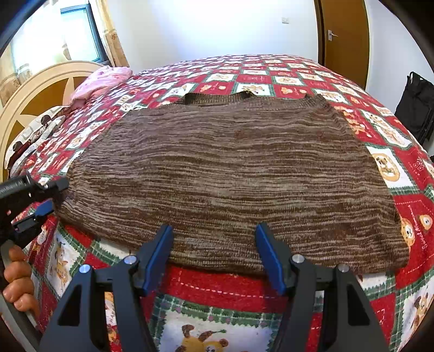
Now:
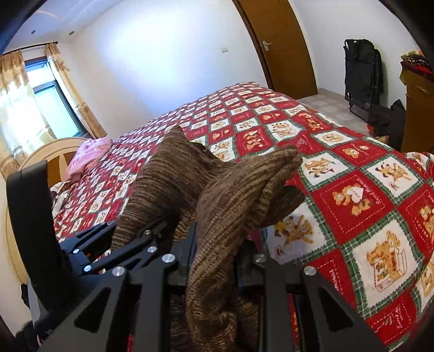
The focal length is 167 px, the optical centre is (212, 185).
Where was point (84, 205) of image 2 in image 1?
[68, 137]
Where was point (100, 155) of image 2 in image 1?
[113, 84]
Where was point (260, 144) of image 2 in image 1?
[368, 132]
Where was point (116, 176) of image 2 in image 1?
[119, 106]
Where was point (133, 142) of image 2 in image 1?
[155, 75]
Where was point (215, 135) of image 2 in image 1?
[285, 89]
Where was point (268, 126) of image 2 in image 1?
[363, 112]
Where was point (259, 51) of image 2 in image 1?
[321, 38]
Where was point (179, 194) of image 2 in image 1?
out of view
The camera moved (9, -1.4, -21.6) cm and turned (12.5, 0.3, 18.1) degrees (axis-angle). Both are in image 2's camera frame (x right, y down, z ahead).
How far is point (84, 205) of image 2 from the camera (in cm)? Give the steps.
Same point in image 1: (68, 137)
Lens distortion: too large to triangulate
Estimated depth ≈ 62.7 cm
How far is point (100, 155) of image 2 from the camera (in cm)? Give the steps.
Same point in image 1: (113, 84)
Lens distortion: too large to triangulate
Estimated depth ≈ 127.0 cm
